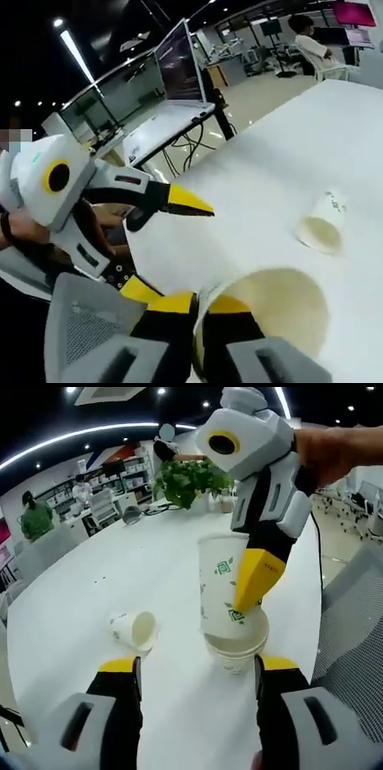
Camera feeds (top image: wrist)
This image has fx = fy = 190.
Prompt: At what distance from the camera does the point at (x=216, y=223) appear, in inches?
Response: 14.6 in

Prompt: Of the two, the monitor at pixel (x=179, y=65) and the point at (x=92, y=59), which one is farther back?
Response: the point at (x=92, y=59)

Prompt: please estimate depth for the point at (x=208, y=171)
[inches]
Response: 20.4 in

Prompt: Who's closer to the camera, the point at (x=128, y=325) or the point at (x=203, y=170)?
Response: the point at (x=128, y=325)

Prompt: Work out how far the point at (x=100, y=285) is from the camera's viewpoint. [inches]
Response: 11.2 in

Prompt: How far does the camera sit from the point at (x=195, y=247), in inches?
Response: 13.9 in

